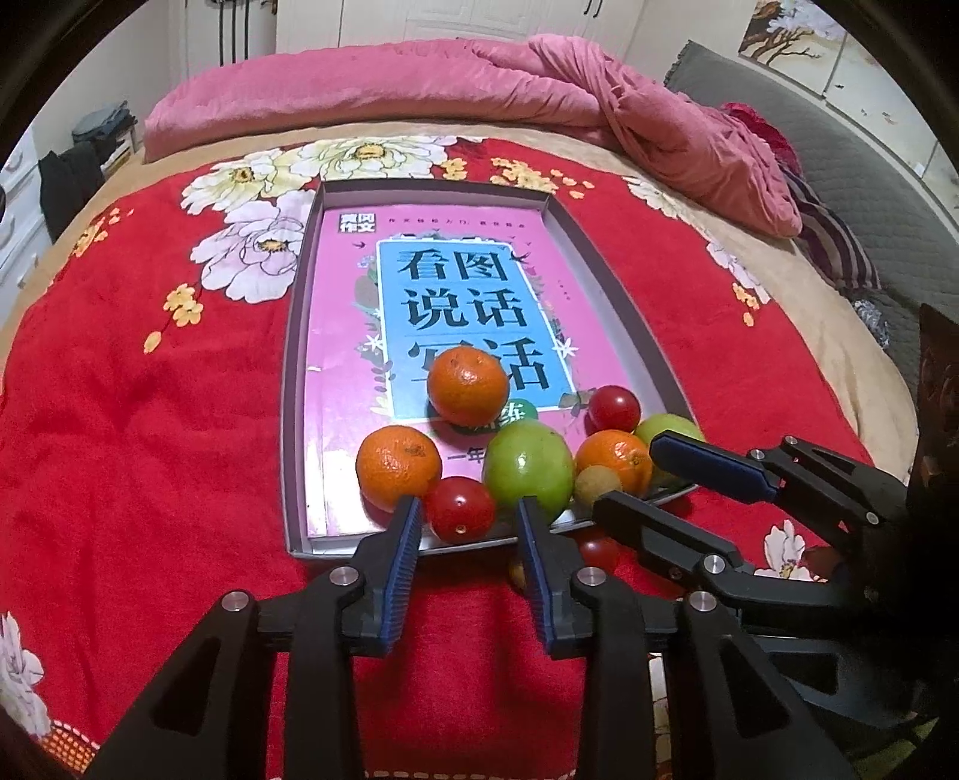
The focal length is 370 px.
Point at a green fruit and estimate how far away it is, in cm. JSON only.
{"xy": [527, 459], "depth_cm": 15.6}
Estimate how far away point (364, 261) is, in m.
0.26
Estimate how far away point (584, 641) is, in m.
0.06
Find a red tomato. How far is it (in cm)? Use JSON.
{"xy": [461, 507], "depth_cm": 14.1}
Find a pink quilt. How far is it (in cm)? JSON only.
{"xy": [711, 164], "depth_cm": 46.4}
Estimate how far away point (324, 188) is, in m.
0.27
